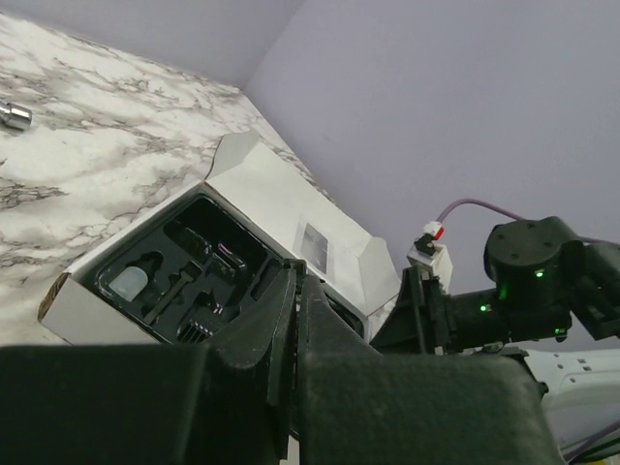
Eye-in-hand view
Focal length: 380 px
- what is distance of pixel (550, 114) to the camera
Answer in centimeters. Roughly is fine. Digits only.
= 66
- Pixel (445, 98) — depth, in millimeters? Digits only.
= 738
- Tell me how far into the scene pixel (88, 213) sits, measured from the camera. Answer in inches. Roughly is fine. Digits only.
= 15
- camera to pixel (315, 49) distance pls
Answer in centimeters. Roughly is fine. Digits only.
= 85
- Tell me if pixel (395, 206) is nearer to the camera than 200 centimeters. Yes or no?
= Yes.
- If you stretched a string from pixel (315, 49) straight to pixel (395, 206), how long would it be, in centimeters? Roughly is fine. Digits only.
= 40
